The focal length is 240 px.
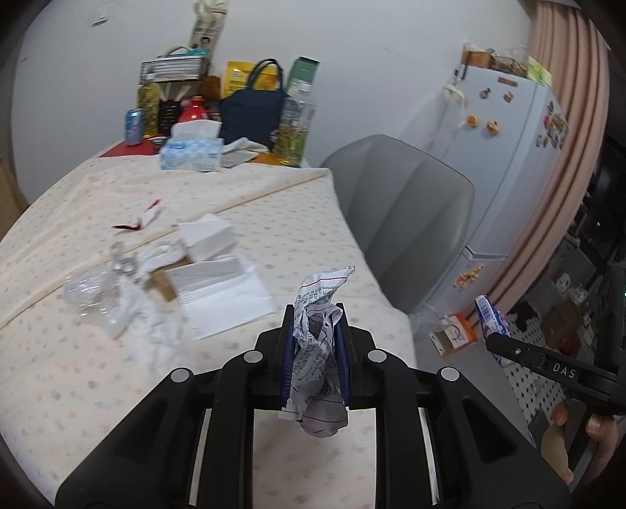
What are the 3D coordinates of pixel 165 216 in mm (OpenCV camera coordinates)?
(-221, -52, 310)

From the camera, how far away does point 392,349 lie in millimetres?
248

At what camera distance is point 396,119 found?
100.1 centimetres

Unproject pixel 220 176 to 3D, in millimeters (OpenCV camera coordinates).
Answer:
(-190, -152, 451)

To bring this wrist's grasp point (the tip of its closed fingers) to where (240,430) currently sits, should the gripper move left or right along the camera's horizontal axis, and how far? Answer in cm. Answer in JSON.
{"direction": "left", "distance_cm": 1.7}

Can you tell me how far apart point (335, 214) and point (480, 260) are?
2.944ft

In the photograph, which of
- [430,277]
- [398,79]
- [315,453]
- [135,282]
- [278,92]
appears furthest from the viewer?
[398,79]

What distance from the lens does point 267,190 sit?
44.6cm

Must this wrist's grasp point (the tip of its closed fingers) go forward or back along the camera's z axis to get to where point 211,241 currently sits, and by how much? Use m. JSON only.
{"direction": "forward", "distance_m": 0.078}

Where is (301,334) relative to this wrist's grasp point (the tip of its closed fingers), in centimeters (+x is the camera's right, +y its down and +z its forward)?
(-0.5, 0.0, -3.5)

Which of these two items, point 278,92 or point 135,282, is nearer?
point 135,282

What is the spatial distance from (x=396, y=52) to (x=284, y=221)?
103.6cm

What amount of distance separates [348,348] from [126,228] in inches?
13.22

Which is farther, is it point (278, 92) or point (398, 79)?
point (398, 79)

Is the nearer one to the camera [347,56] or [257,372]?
[257,372]

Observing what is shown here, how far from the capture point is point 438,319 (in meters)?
0.980

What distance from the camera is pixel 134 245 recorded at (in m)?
0.248

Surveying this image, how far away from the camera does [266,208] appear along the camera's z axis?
16.21 inches

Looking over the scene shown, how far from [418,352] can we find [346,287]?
1083 mm

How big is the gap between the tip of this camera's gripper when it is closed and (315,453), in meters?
0.126

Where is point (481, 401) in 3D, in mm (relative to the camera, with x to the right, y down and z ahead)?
(49, 44, 47)

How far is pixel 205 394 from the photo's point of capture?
60 mm

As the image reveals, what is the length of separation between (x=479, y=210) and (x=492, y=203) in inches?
3.00

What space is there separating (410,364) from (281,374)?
0.233m

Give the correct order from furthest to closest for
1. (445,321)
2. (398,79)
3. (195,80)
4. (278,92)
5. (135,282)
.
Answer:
(445,321) > (398,79) > (195,80) > (278,92) > (135,282)

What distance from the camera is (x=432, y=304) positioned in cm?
108.7

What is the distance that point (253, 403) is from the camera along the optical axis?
6.1cm
